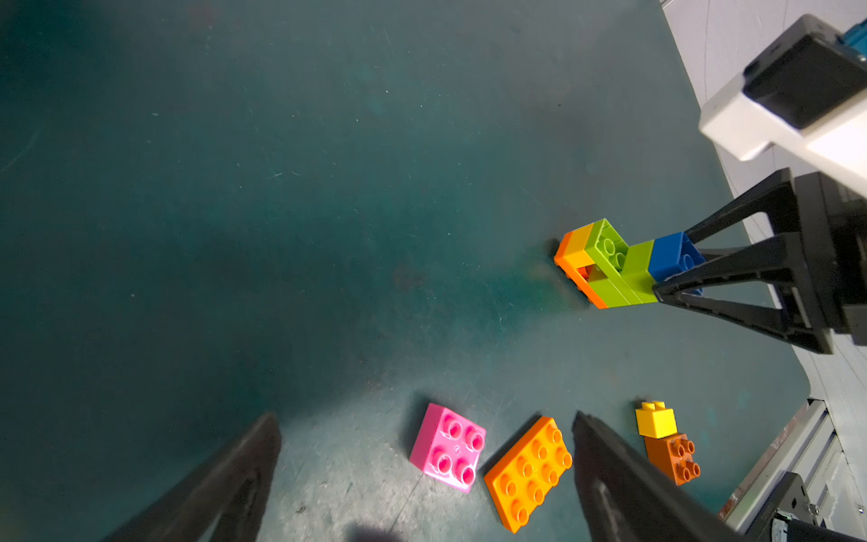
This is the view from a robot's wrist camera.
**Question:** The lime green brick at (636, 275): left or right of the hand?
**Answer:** Right

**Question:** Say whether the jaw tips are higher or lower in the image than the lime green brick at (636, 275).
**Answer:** Lower

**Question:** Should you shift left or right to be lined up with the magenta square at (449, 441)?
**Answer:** Right

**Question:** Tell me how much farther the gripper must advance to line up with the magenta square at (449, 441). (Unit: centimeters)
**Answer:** 4.3 cm

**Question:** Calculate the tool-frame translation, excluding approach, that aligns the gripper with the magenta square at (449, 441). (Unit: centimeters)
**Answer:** 1.1 cm to the right, then 6.7 cm down

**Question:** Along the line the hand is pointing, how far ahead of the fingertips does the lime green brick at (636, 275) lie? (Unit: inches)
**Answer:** 5.2 in

